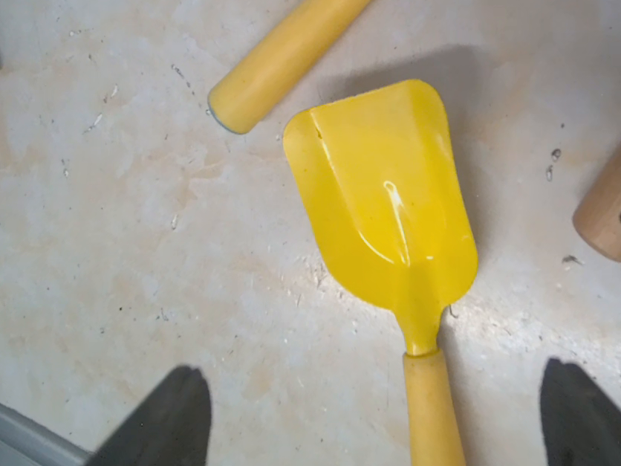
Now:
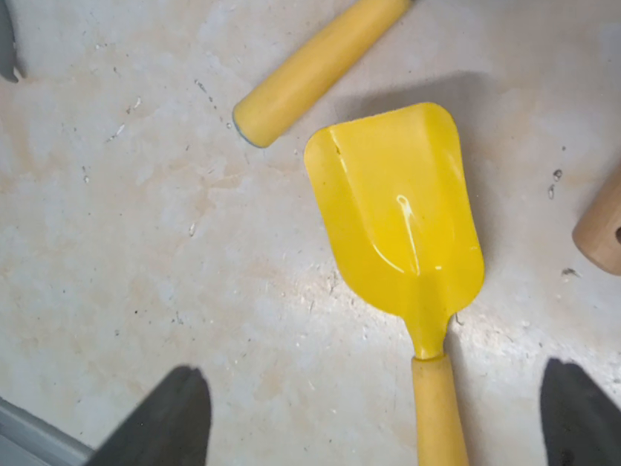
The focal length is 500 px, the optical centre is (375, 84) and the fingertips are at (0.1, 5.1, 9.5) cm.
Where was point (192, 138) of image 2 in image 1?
[170, 126]
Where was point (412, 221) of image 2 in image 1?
[401, 208]
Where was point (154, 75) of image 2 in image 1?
[130, 61]
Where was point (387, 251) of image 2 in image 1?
[375, 241]
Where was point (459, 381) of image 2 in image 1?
[454, 377]
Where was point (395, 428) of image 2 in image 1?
[388, 427]
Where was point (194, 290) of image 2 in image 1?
[179, 285]
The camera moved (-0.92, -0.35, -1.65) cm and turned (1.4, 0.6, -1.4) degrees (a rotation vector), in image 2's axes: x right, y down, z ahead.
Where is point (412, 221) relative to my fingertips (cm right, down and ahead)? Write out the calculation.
In image 1: (401, 208)
Lens distortion: small
With the camera's turn undone = (401, 208) rotated by (-1.4, -0.6, 1.4) degrees = (393, 222)
Shift in x = 393 - 412 = -19 px
Pixels from centre = 393 - 375 = 18 px
Depth = (focal length * move right - pixels from centre * move ahead) / shift = (500 * (-0.92) - 18 * (-1.65)) / (-19) = (-460 - (-29.7)) / (-19) = -430.3 / (-19) = 22.6 cm
Right of the camera ~ 1.7 cm
Down from the camera ~ 5.7 cm
Offset = (right, down, depth) - fingertips = (1.7, 5.7, 22.6) - (0.1, 5.1, 9.5) = (1.6, 0.6, 13.1) cm
Between the fingers? no
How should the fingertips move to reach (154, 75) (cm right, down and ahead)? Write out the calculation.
In image 1: (130, 61)
Lens distortion: small
With the camera's turn undone = (130, 61) rotated by (-1.4, -0.6, 1.4) degrees = (124, 67)
Shift in x = 124 - 154 = -30 px
Pixels from centre = 124 - 375 = -251 px
Depth = (focal length * move right - pixels from centre * move ahead) / shift = (500 * (-0.92) - (-251) * (-1.65)) / (-30) = (-460 - 414.15) / (-30) = -874.15 / (-30) = 29.1 cm
Right of the camera = (x - centre x) * depth / focal length = (154 - 375) * 29.1 / 500 = -12.9 cm
Down from the camera = (y - centre y) * depth / focal length = (75 - 84) * 29.1 / 500 = -0.5 cm
Offset = (right, down, depth) - fingertips = (-12.9, -0.5, 29.1) - (0.1, 5.1, 9.5) = (-13.0, -5.6, 19.6) cm
Between the fingers? no
